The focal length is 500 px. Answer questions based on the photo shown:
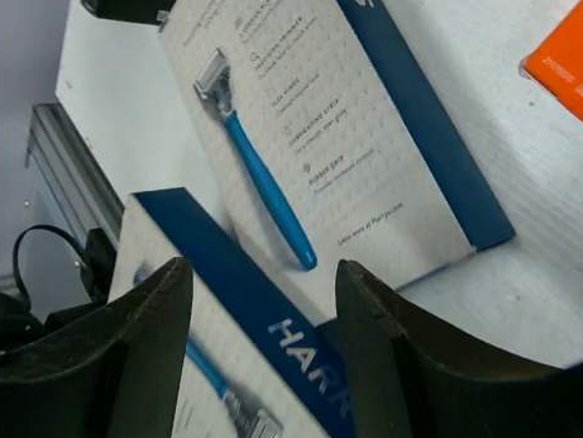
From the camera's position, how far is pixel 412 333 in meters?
0.089

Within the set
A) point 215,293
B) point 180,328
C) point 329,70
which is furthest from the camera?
point 215,293

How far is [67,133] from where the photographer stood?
502 millimetres

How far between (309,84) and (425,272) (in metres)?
0.087

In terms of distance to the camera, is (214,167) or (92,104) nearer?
(214,167)

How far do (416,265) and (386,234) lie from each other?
1.6 centimetres

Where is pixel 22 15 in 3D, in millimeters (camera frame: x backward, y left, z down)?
(-469, 267, -202)

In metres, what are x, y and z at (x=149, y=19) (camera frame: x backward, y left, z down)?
(-0.317, 0.093, -0.131)

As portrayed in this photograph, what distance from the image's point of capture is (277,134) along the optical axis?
8.60 inches

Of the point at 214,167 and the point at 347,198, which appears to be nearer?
the point at 347,198

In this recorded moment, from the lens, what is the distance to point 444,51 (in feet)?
0.645

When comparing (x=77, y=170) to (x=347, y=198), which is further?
(x=77, y=170)

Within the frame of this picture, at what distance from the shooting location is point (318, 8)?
0.194 m

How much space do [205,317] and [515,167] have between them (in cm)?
13.8

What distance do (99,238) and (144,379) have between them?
1.258 feet

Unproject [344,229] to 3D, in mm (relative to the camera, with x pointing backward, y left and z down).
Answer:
(-200, -21, 4)

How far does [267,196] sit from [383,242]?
6.2cm

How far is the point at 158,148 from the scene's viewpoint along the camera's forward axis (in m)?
0.364

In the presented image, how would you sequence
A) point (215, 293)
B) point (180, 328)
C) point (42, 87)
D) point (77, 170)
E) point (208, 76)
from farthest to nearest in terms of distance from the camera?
point (42, 87) > point (77, 170) > point (208, 76) > point (215, 293) > point (180, 328)

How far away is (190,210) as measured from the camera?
10.23 inches

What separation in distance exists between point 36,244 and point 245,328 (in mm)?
497

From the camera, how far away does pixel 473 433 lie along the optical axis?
0.054m

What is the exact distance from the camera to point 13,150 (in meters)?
0.567
